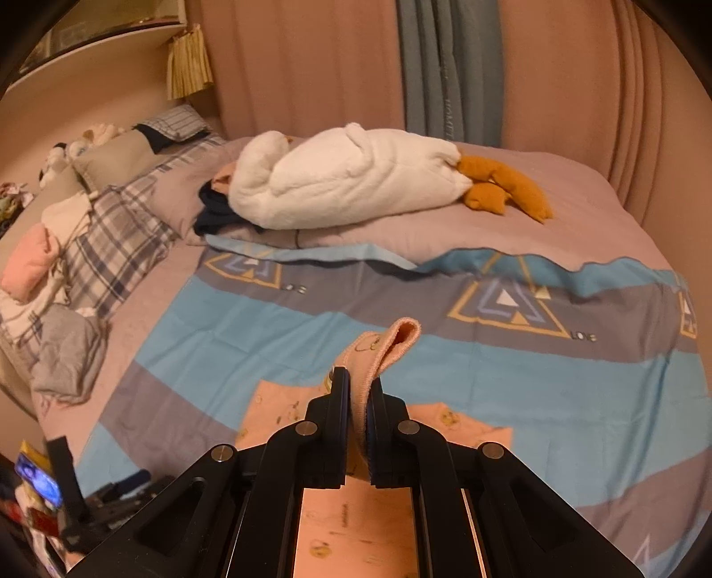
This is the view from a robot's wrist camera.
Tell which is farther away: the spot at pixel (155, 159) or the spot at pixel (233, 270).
spot at pixel (155, 159)
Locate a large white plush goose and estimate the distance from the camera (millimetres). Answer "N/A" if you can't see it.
(347, 177), 491 mm
